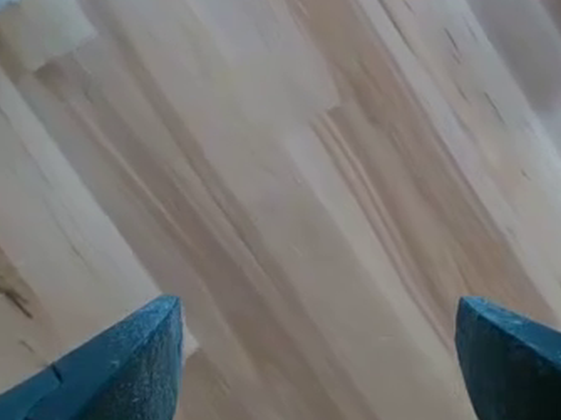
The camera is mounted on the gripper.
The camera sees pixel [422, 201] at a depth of 0.288 metres.
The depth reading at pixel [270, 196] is 0.266 metres.
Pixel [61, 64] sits 0.245 metres from the camera.
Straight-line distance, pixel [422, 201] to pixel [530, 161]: 0.072 metres.
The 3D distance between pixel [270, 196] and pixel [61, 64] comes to 0.113 metres.
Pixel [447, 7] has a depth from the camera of 0.301 metres.
